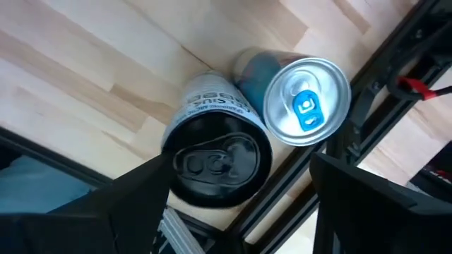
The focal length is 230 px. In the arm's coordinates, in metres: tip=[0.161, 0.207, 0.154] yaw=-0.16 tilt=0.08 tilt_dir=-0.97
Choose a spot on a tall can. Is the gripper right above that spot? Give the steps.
Tall can: pixel (292, 85)
Spot straight below the gripper: (245, 159)
Gap right in the image ≈ 0.028 m
Gap up in the image ≈ 0.031 m
Image right, in the arm's axes = (cos(yaw), sin(yaw)) = (cos(-0.16), sin(-0.16)) = (0.987, -0.159)
Image up, in the arm's axes = (-sin(yaw), cos(yaw)) = (0.159, 0.987)
Move = gap right × image right + gap up × image up = 0.028 × (0.987, -0.159) + 0.031 × (0.159, 0.987) = (0.033, 0.026) m
New position = tip + move = (0.161, 0.207) + (0.033, 0.026) = (0.194, 0.233) m
Length of the move = √(0.033² + 0.026²) = 0.042 m
Lined up (within 0.02 m)? 0.042 ≥ 0.02, so no
